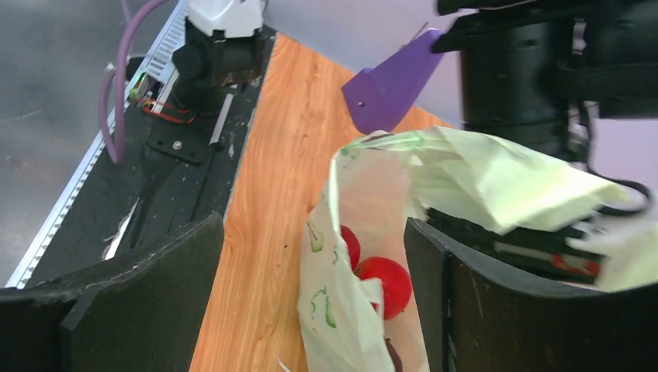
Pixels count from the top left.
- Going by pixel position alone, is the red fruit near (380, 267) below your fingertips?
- yes
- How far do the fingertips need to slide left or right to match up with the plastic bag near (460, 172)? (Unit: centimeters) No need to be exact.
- 8 centimeters right
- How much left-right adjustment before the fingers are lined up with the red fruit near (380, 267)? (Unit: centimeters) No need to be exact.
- 8 centimeters right
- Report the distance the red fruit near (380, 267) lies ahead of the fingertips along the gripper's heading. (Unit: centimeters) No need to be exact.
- 11 centimeters
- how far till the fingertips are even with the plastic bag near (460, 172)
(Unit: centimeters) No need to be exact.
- 4 centimeters
